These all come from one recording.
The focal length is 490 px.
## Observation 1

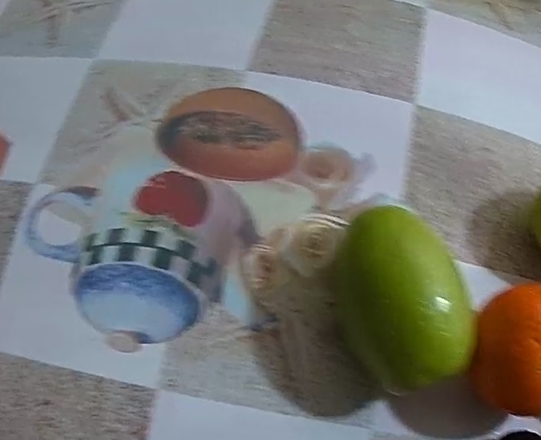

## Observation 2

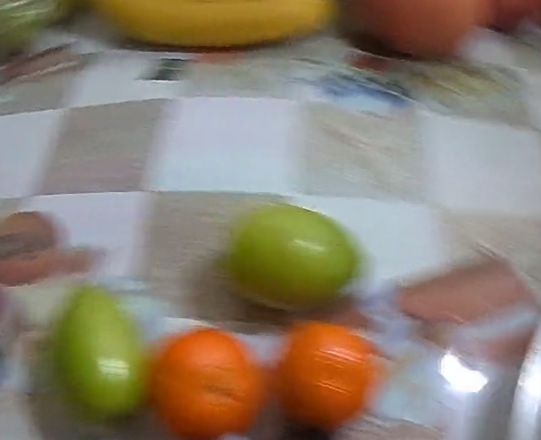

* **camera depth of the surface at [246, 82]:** 10.6 inches
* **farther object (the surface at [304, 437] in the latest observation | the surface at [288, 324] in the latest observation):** The surface at [288, 324] in the latest observation
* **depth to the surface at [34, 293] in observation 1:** 6.0 inches
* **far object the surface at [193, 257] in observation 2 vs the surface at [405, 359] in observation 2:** The surface at [193, 257] in observation 2
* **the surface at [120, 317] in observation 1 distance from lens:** 5.9 inches
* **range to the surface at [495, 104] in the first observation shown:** 7.4 inches
